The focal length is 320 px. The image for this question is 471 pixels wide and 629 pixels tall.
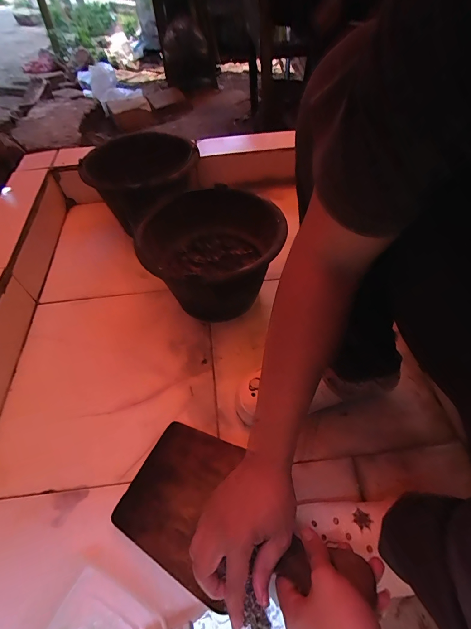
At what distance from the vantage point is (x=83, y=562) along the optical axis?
44.4cm

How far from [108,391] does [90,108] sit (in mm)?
1524

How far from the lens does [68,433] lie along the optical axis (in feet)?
1.81

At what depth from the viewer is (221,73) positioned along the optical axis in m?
1.87

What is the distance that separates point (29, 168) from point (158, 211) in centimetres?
47.8

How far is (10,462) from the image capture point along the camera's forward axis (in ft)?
1.72

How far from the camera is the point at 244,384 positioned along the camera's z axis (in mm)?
555

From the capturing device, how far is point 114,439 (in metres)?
0.55

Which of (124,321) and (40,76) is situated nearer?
(124,321)

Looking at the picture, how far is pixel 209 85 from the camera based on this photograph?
5.957 ft

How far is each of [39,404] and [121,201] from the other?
0.44m

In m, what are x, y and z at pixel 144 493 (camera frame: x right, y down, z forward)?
(-0.135, 0.265, 0.478)

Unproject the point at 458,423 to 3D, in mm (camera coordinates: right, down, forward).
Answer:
(374, 184, 547)

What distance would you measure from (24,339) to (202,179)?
0.58 metres

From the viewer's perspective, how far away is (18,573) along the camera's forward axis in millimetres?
437

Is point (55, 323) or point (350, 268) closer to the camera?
point (350, 268)

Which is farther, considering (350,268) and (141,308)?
(141,308)

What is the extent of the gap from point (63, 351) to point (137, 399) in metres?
0.19

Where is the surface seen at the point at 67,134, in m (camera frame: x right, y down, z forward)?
(-0.693, -0.740, 1.341)

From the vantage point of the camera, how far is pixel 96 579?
1.421 ft

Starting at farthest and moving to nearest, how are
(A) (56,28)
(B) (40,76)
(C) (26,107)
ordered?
1. (A) (56,28)
2. (B) (40,76)
3. (C) (26,107)

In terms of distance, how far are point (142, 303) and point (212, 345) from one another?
19.8 centimetres

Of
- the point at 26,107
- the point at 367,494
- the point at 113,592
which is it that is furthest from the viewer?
the point at 26,107
